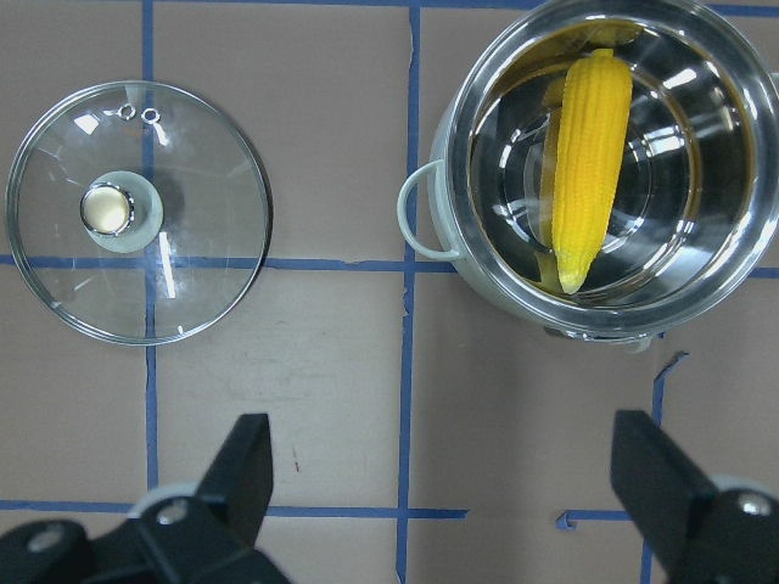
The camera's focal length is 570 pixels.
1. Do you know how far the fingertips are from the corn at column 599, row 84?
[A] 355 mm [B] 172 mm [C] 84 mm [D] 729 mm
[A] 355 mm
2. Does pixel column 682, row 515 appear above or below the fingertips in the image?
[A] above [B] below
[B] below
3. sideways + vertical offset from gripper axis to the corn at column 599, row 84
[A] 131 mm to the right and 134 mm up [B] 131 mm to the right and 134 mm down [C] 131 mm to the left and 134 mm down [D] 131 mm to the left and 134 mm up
[A] 131 mm to the right and 134 mm up
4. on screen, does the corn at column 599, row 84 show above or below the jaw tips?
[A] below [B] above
[B] above
